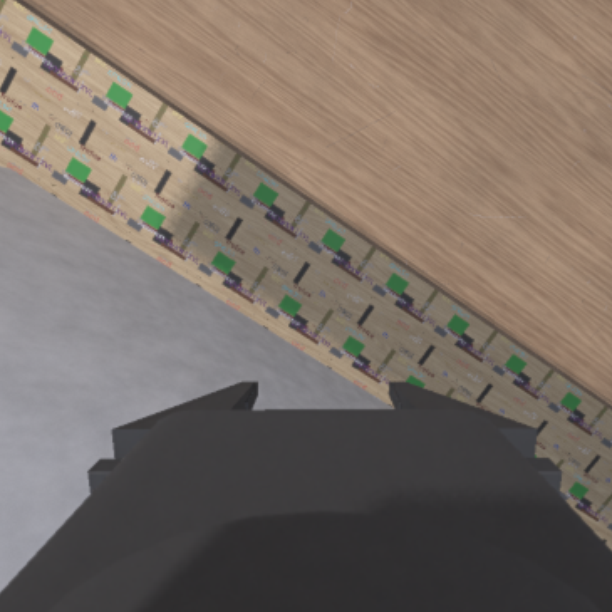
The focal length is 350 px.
So how far away from us is the spot at x=69, y=160 in this picture?
37.7 inches

Estimate the camera's range to the spot at x=264, y=4.
6.1 inches

How far away from the viewer does the spot at x=34, y=145 sit?
37.4 inches

